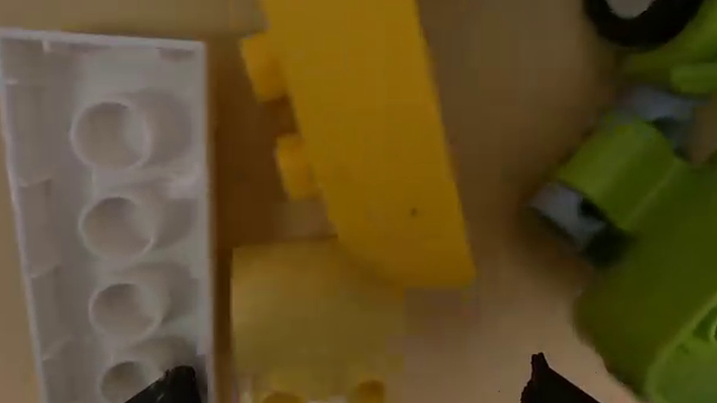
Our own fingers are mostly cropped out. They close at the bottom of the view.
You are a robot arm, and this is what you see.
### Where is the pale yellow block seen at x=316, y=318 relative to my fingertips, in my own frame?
left 0.8 cm, up 1.8 cm and forward 0.1 cm

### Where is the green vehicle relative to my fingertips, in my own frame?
right 5.8 cm, up 3.4 cm and forward 1.6 cm

